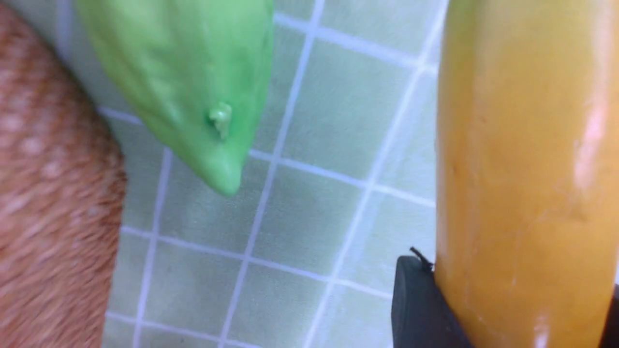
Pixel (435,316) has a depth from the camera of 3.5 inches.
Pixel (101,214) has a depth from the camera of 5.8 inches.
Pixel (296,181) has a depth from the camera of 6.5 inches.
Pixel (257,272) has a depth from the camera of 7.2 inches.
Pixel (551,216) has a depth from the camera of 2.6 inches.
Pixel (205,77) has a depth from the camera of 4.0 inches.
